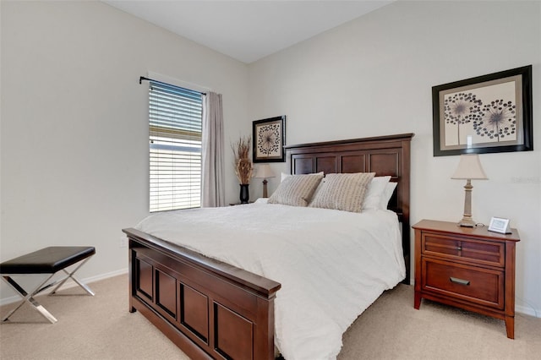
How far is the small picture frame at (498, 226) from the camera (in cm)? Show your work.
Edges: (487, 228), (510, 228)
True size ≈ 17.0 cm
Size in pixels = 510 - 487 = 23 px
Focal length ≈ 260 px
Distance = focal length * true size / size in pixels = 260 * 17.0 / 23 = 192.2 cm
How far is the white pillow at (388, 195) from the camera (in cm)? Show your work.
Edges: (393, 182), (381, 209)
True size ≈ 30.0 cm
Size in pixels = sqrt((393 - 381)^2 + (209 - 182)^2) = 30 px
Distance = focal length * true size / size in pixels = 260 * 30.0 / 30 = 260.0 cm
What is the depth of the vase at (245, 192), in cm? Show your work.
Edges: (244, 183), (244, 203)
True size ≈ 31.1 cm
Size in pixels = 203 - 183 = 20 px
Distance = focal length * true size / size in pixels = 260 * 31.1 / 20 = 404.3 cm
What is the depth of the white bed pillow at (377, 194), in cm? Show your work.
Edges: (382, 176), (368, 210)
True size ≈ 36.1 cm
Size in pixels = sqrt((382 - 368)^2 + (210 - 176)^2) = 37 px
Distance = focal length * true size / size in pixels = 260 * 36.1 / 37 = 253.7 cm
